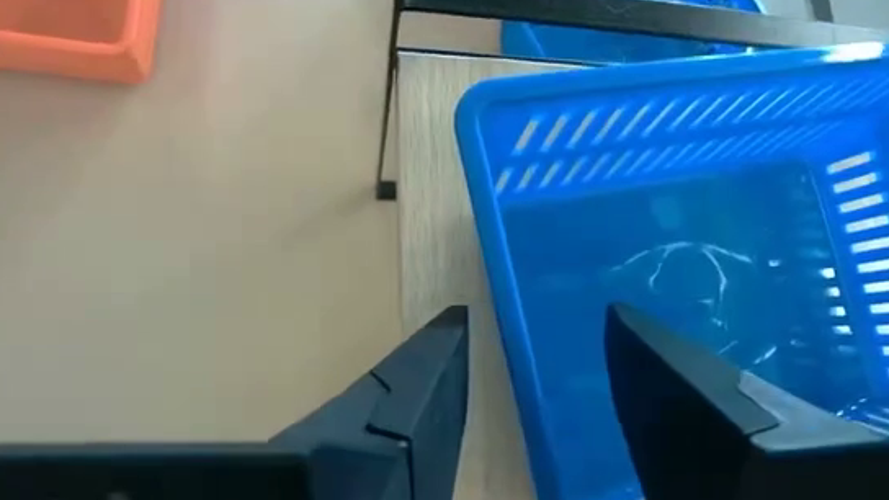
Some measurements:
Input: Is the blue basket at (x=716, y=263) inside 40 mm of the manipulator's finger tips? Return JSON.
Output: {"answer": false}
